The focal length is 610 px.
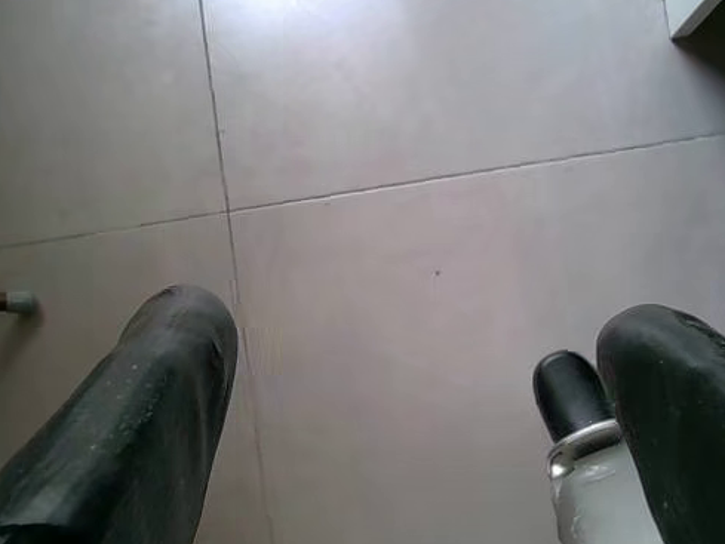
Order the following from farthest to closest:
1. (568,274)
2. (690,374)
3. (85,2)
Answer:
(85,2) > (568,274) > (690,374)

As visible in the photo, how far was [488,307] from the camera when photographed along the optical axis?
2.144 ft

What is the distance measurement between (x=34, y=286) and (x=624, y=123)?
0.713 meters

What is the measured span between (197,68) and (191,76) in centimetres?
1.1

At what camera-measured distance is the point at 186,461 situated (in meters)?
0.075

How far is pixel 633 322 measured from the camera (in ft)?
0.303

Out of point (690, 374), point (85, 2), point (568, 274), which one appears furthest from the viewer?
point (85, 2)

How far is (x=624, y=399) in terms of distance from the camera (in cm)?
9.1

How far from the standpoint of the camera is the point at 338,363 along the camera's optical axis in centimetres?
67.3

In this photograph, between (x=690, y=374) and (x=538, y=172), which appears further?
(x=538, y=172)

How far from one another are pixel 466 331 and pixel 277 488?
27.7 cm

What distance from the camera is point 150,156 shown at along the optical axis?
717 millimetres

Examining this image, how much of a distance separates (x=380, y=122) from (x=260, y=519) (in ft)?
1.537

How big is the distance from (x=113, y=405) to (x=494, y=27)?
685 millimetres

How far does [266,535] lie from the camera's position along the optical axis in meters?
0.674

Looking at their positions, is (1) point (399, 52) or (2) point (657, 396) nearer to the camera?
(2) point (657, 396)

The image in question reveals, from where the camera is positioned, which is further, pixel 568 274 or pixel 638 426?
pixel 568 274

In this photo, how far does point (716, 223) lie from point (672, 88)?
15.1 cm

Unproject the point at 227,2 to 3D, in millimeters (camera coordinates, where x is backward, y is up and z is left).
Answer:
(-706, 307, 153)

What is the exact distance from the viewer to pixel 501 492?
0.640 meters

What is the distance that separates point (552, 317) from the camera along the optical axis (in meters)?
0.643

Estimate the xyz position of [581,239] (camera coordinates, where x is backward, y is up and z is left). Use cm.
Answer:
(-64.4, 3.5, -23.7)

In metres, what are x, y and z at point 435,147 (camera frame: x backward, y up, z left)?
(-0.670, 0.137, -0.081)
